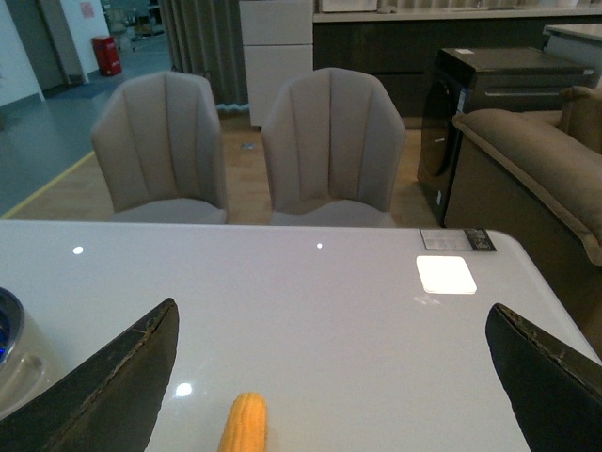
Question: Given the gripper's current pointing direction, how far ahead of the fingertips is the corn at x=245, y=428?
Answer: about 0.142 m

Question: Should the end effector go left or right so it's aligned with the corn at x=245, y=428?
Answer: left

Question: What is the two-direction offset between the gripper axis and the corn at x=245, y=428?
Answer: left 0.063 m, down 0.281 m

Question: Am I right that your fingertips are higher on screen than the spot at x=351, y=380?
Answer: yes

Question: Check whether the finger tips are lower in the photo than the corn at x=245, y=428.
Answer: no

